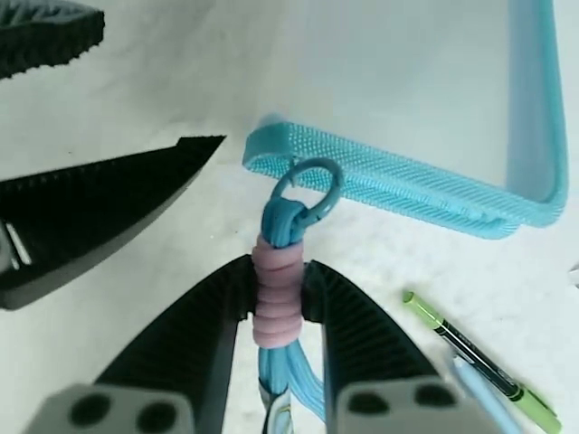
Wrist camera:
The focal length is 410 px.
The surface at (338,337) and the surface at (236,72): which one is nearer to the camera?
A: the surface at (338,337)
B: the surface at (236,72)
A
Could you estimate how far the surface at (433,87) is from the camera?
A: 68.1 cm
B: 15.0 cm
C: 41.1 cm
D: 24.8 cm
D
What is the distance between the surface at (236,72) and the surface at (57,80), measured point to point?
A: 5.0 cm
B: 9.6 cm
B
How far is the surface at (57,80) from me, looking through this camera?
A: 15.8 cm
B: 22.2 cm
B
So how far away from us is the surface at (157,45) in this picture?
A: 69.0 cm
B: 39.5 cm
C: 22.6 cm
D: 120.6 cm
C
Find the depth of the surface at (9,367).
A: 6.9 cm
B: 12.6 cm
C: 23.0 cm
C
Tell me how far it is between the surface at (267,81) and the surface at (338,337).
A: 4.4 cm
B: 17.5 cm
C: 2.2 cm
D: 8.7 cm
B
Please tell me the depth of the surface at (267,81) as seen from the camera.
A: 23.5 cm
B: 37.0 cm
A
